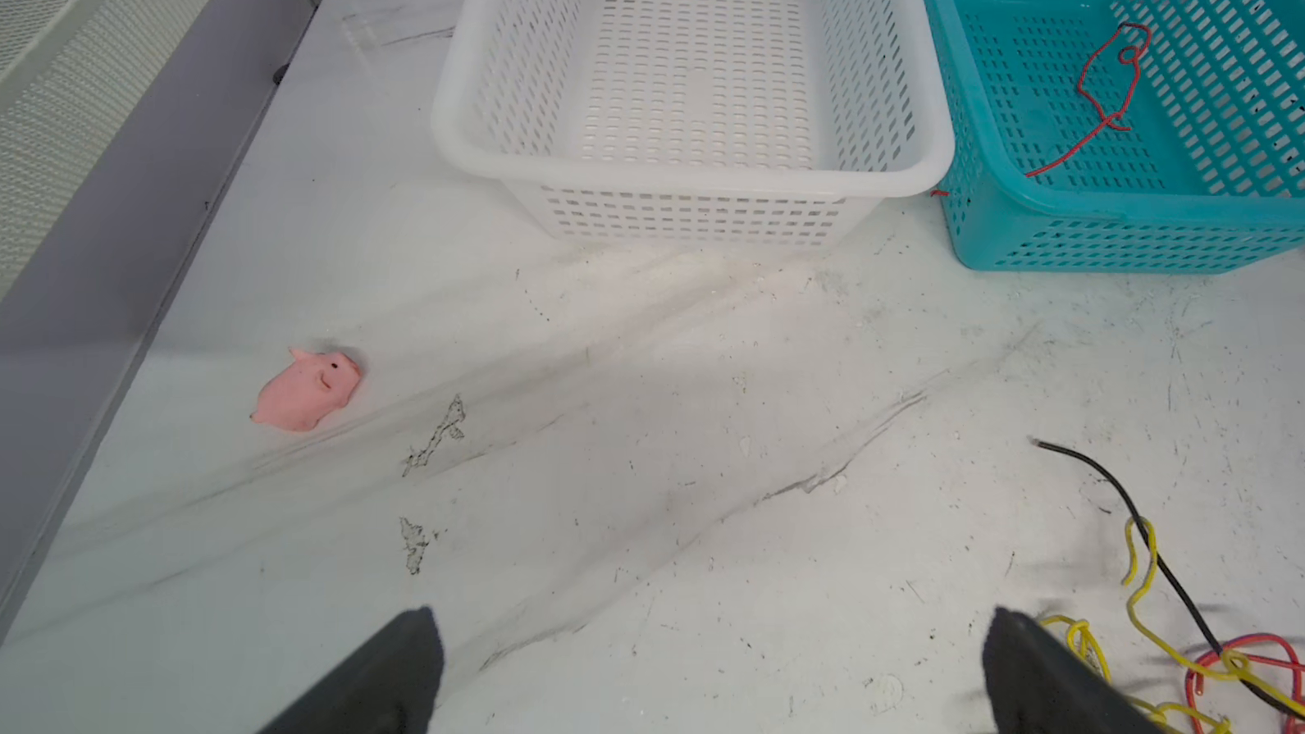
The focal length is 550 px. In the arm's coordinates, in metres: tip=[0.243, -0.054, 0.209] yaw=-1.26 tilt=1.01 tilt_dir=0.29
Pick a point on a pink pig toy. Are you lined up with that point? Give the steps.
Pink pig toy: pixel (307, 391)
Where the gripper would land if lowered straight down: (693, 676)
Offset right in the image ≈ -0.205 m
Offset up in the image ≈ 0.121 m
Image right, in the arm's axes = (cos(yaw), sin(yaw)) = (cos(-1.26), sin(-1.26)) = (0.306, -0.952)
Image up, in the arm's axes = (-sin(yaw), cos(yaw)) = (0.952, 0.306)
Move = offset right * image right + offset up * image up = -0.205 * (0.306, -0.952) + 0.121 * (0.952, 0.306) = (0.052, 0.232) m
Target = tip + move = (0.243, -0.054) + (0.052, 0.232) = (0.295, 0.178) m
Length of the move = sqrt(0.052^2 + 0.232^2) = 0.238 m
Lined up (within 0.02 m)? 0.238 >= 0.02, so no
